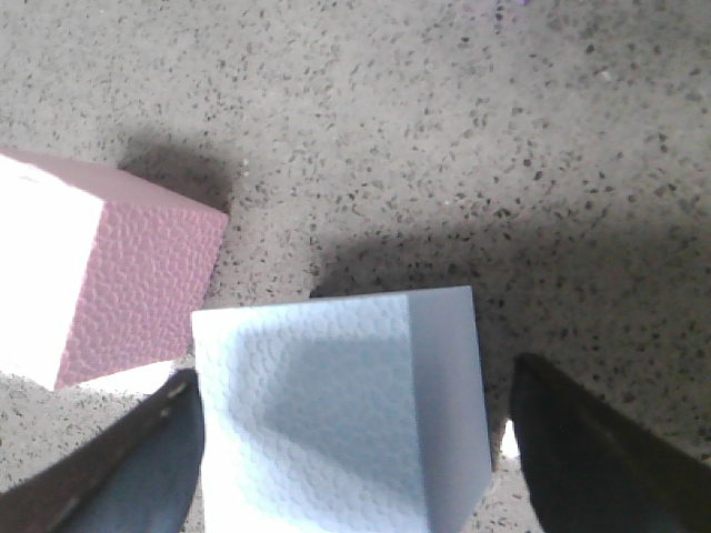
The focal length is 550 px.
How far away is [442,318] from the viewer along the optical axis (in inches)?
5.53

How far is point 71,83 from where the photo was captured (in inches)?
9.54

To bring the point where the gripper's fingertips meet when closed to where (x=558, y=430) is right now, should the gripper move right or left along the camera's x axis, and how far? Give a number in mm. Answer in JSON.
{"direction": "right", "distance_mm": 32}

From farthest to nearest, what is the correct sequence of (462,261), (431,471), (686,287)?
1. (462,261)
2. (686,287)
3. (431,471)

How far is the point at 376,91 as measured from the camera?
18.8 cm

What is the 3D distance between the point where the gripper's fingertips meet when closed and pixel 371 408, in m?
0.005

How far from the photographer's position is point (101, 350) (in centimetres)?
17.4

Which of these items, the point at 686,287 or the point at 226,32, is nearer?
the point at 686,287

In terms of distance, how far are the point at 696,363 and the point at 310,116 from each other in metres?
0.143

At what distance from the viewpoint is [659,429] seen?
0.506ft

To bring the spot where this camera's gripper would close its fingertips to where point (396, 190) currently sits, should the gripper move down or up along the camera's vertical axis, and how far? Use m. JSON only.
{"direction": "up", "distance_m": 0.053}

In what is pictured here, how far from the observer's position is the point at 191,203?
204mm

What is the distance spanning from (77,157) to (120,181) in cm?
6.0

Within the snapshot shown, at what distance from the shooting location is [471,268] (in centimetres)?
17.4

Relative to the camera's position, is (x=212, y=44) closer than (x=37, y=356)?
No

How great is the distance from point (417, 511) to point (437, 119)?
11.8 cm

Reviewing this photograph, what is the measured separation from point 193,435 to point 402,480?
0.045m

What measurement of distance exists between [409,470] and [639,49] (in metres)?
0.132

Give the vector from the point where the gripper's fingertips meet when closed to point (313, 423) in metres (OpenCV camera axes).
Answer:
(-0.012, 0.007, 0.010)

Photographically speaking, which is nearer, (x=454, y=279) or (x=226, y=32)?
(x=454, y=279)

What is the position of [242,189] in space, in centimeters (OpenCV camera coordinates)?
(-4.2, -2.5, 20.8)

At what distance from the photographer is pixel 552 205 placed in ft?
0.543

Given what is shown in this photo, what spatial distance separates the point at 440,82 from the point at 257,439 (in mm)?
122

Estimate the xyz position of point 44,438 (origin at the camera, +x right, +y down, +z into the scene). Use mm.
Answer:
(-138, 83, 247)

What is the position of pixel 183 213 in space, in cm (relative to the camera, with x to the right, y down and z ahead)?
(-5.7, -1.4, 18.6)

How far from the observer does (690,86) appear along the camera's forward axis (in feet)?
0.500

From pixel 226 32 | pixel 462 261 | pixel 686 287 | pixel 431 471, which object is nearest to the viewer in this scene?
pixel 431 471
